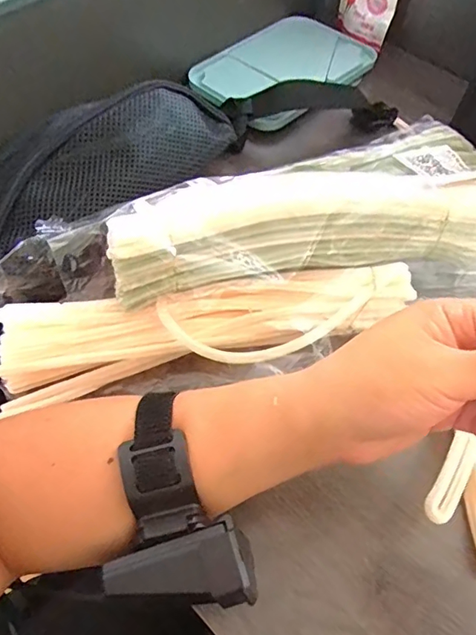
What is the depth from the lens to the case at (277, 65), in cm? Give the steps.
Edges: (201, 96), (371, 47)
Real size across the line of sight ≈ 19.9 cm
Size in the image = √((371 − 201)² + (96 − 47)²) = 177 px
Focal length ≈ 480 px
Depth = focal length × real size / size in the image = 480 × 19.9 / 177 = 54.0 cm
